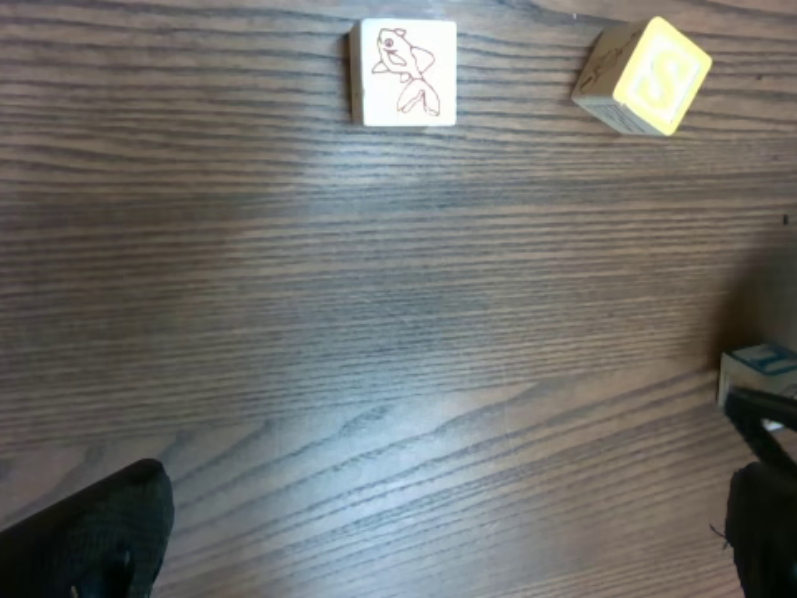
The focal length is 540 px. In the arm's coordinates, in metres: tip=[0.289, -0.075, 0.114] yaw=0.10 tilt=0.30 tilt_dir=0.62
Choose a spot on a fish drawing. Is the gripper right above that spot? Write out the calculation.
Fish drawing: pixel (405, 58)
Going straight down, the gripper lands at: (357, 292)
Offset right in the image ≈ 0.014 m
Offset up in the image ≈ 0.081 m
Image right, in the arm's axes = (cos(yaw), sin(yaw)) = (cos(0.10), sin(0.10)) = (0.995, 0.100)
Image up, in the arm's axes = (-sin(yaw), cos(yaw)) = (-0.100, 0.995)
Move = offset right · image right + offset up · image up = 0.014 · (0.995, 0.100) + 0.081 · (-0.100, 0.995) = (0.006, 0.082) m
New position = tip + move = (0.289, -0.075) + (0.006, 0.082) = (0.295, 0.007) m
Distance to move = √(0.006² + 0.082²) = 0.082 m
Lined up (within 0.02 m)? 0.082 ≥ 0.02, so no
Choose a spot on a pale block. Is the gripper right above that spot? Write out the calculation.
Pale block: pixel (646, 67)
Going straight down, the gripper lands at: (357, 292)
Offset right in the image ≈ 0.097 m
Offset up in the image ≈ 0.082 m
Image right, in the arm's axes = (cos(yaw), sin(yaw)) = (cos(0.10), sin(0.10)) = (0.995, 0.100)
Image up, in the arm's axes = (-sin(yaw), cos(yaw)) = (-0.100, 0.995)
Move = offset right · image right + offset up · image up = 0.097 · (0.995, 0.100) + 0.082 · (-0.100, 0.995) = (0.088, 0.091) m
New position = tip + move = (0.289, -0.075) + (0.088, 0.091) = (0.377, 0.016) m
Distance to move = √(0.088² + 0.091²) = 0.127 m
Lined up (within 0.02 m)? 0.127 ≥ 0.02, so no
